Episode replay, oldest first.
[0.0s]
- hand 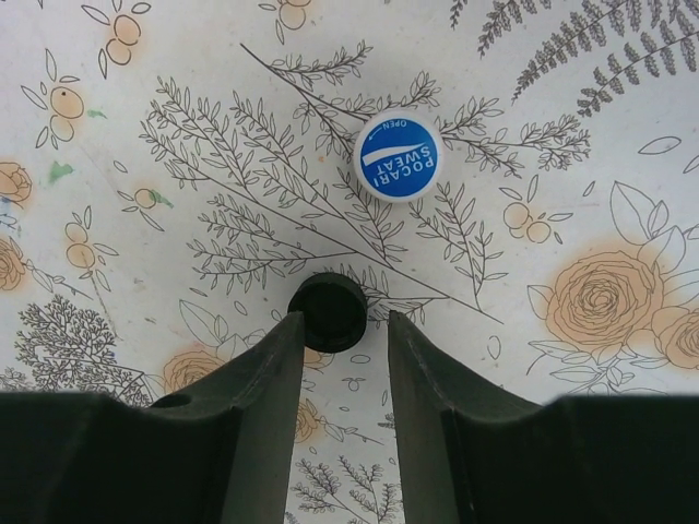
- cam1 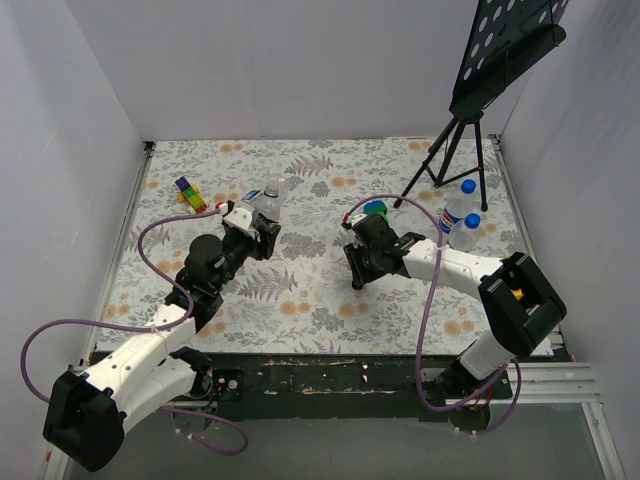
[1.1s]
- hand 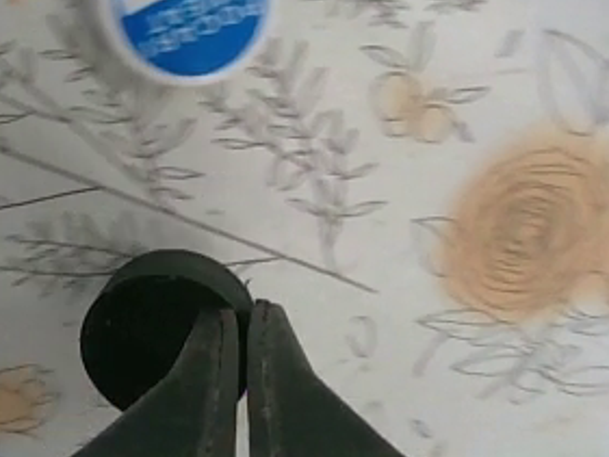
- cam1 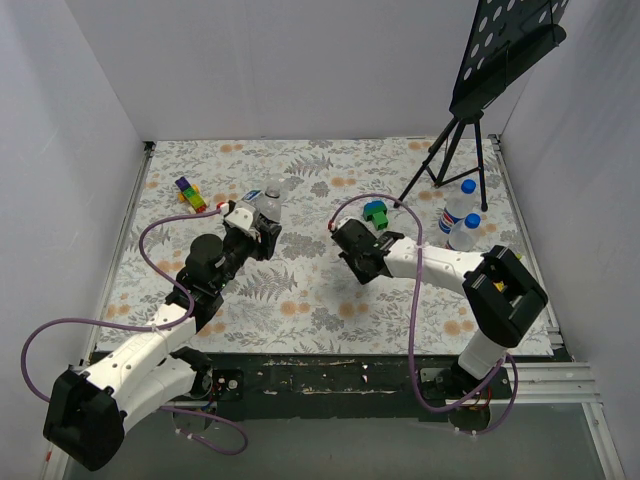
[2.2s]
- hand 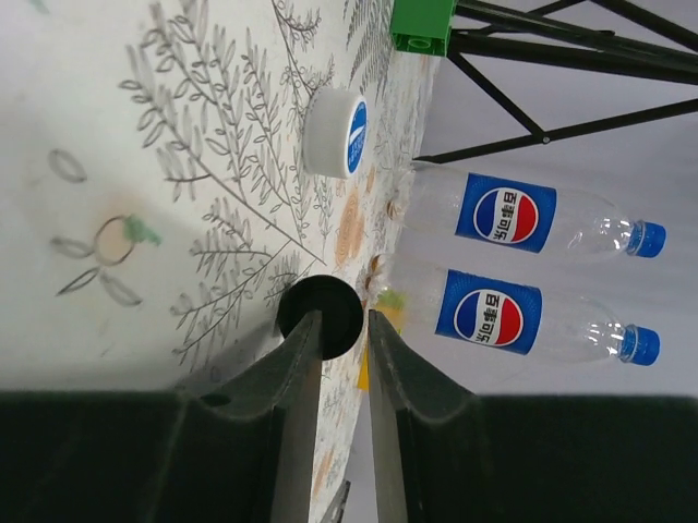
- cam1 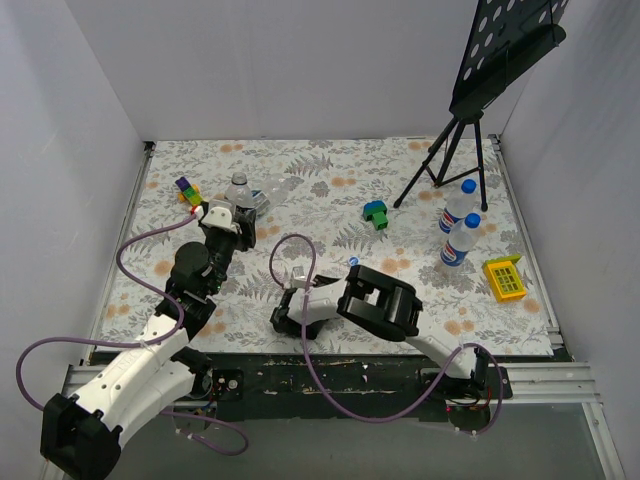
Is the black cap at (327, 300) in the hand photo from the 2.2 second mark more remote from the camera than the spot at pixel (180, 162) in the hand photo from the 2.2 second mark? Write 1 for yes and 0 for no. 1
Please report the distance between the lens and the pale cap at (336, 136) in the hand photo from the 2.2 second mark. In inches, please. I'd say 5.4 inches.
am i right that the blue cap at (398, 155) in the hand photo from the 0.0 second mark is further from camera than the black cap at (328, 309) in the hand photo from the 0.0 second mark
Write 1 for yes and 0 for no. 0
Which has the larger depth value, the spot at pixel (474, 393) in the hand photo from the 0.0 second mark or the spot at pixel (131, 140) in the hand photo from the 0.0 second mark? The farther one is the spot at pixel (131, 140) in the hand photo from the 0.0 second mark.
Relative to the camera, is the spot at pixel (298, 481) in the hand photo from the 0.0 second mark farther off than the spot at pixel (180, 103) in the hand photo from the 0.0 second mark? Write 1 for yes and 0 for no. 1
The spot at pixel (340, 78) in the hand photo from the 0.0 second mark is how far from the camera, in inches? 5.7 inches or so.
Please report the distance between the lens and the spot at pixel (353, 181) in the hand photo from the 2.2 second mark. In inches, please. About 9.1 inches from the camera.
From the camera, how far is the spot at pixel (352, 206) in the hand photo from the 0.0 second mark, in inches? 6.3 inches, roughly.
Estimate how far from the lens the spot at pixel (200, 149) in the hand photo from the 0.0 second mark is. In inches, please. 6.2 inches, roughly.
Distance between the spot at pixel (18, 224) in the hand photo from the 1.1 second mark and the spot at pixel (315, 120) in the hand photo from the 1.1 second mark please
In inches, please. Estimated: 2.3 inches.
